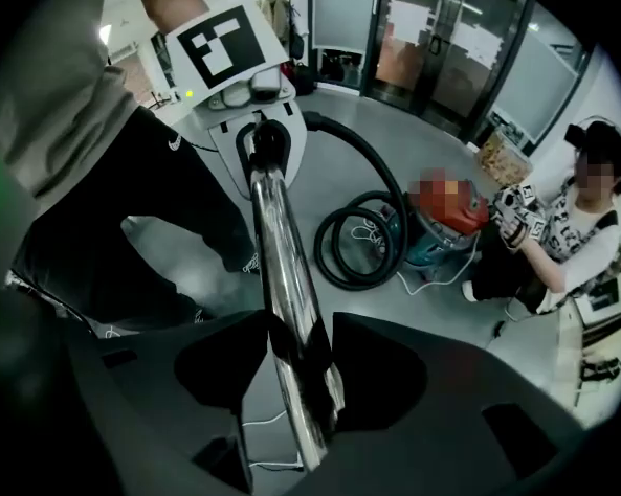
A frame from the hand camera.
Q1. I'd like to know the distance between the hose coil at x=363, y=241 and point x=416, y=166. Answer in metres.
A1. 0.965 metres

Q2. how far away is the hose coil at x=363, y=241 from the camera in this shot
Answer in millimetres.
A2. 844 millimetres

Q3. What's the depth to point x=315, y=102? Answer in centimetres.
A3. 162.5 centimetres

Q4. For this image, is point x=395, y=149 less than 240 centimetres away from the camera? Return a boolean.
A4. true

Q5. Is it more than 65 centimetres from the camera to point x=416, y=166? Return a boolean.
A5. true

